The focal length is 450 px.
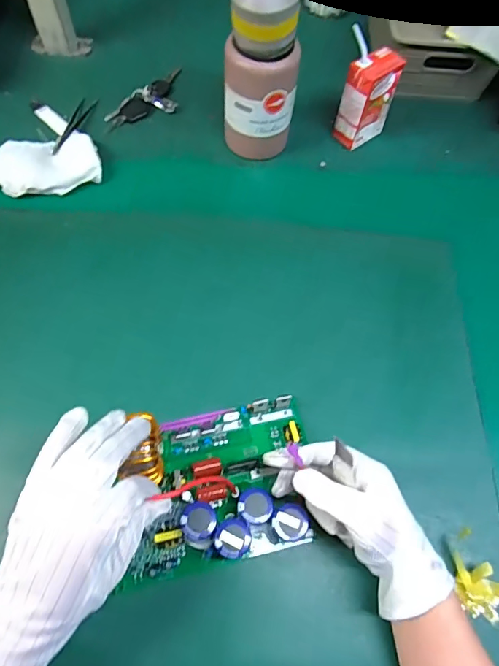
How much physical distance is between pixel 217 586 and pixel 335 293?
325 millimetres

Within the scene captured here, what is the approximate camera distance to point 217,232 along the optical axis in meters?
0.578

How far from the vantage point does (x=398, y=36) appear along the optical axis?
599 mm

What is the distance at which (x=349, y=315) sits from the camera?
0.513 m

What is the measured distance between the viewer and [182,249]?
557 mm

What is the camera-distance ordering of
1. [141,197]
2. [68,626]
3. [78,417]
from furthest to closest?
1. [141,197]
2. [78,417]
3. [68,626]

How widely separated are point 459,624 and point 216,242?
451 millimetres

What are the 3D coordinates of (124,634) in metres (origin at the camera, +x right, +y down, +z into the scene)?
(-0.104, 0.250, 0.372)

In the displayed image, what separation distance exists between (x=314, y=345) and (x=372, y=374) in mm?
70

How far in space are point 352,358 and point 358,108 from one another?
1.071ft

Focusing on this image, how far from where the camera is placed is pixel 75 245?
1.780 feet

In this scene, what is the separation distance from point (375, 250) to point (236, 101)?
0.250 m

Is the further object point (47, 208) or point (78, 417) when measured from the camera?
point (47, 208)

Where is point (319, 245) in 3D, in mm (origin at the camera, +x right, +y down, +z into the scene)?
(90, -112, 575)

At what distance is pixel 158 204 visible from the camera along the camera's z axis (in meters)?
0.584

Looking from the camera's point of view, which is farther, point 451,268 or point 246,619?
point 451,268

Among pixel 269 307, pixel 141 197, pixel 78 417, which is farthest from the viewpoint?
pixel 141 197

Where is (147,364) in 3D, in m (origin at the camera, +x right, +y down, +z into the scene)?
(-0.116, 0.035, 0.505)

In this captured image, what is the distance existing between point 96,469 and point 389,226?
1.512ft

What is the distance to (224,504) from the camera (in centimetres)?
41.2

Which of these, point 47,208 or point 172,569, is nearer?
point 172,569

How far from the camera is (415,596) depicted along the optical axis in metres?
0.330

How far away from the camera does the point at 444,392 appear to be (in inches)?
19.15
